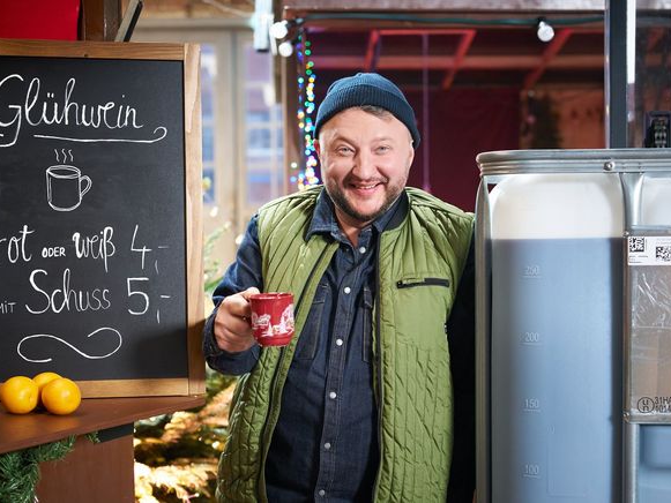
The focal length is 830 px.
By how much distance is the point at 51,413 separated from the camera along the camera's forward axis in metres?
1.77

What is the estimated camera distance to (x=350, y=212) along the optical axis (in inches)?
78.0

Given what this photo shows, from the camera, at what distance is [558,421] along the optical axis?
170cm

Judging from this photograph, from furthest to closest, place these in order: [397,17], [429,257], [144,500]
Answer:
[397,17] > [144,500] > [429,257]

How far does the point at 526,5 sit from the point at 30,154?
366 cm

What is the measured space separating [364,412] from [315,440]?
0.14 metres

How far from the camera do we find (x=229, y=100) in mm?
7363

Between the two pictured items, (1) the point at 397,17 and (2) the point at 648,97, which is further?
(1) the point at 397,17

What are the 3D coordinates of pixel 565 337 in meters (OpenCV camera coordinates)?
(0.46, 0.17, 1.69)

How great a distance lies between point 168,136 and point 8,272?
49 centimetres

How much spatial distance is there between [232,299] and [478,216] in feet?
1.88

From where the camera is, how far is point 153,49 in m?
1.95

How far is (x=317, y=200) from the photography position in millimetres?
2160

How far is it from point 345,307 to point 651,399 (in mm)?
704

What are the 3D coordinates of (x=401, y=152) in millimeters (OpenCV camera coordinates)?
(157, -235, 1983)

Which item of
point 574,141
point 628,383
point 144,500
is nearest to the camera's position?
point 628,383

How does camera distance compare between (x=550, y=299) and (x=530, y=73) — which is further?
(x=530, y=73)

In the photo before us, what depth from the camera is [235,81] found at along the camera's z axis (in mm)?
7384

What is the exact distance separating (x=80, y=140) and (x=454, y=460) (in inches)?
45.9

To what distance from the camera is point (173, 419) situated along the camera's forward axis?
3499 millimetres

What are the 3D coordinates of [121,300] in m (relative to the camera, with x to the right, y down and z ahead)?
(-0.51, 0.12, 1.95)

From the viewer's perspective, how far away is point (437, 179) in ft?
17.8

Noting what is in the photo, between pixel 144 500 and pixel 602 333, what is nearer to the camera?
pixel 602 333
